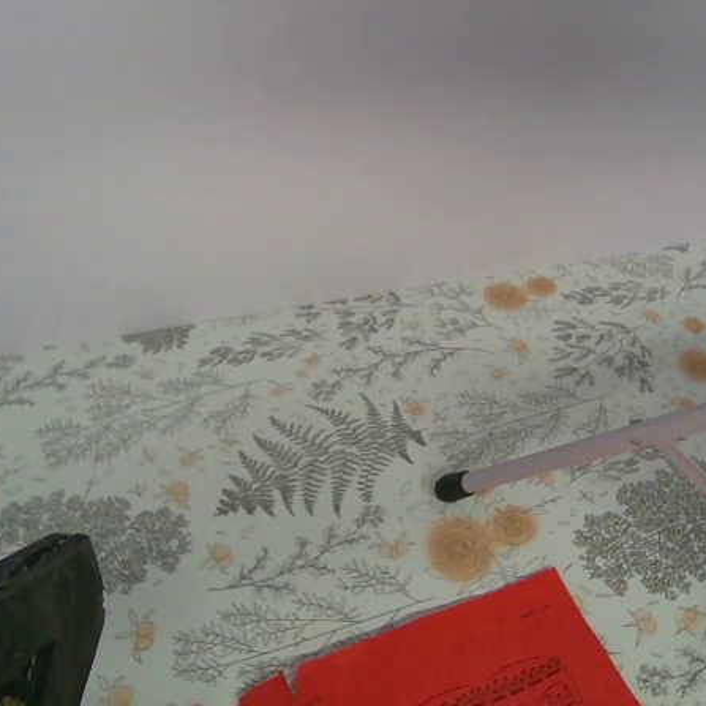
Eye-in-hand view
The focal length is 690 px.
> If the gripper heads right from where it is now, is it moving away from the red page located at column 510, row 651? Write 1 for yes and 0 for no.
0
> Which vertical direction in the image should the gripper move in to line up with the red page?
down
